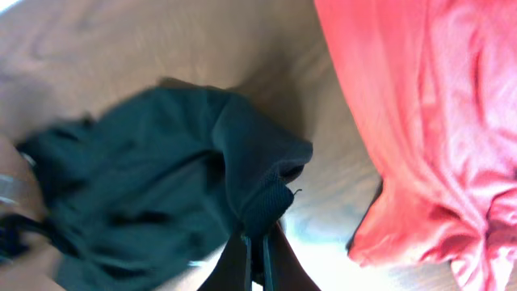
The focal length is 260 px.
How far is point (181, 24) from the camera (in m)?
0.41
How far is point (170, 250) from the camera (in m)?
0.42
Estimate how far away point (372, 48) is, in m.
0.35
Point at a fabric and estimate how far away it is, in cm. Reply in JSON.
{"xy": [164, 176], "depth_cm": 42.0}
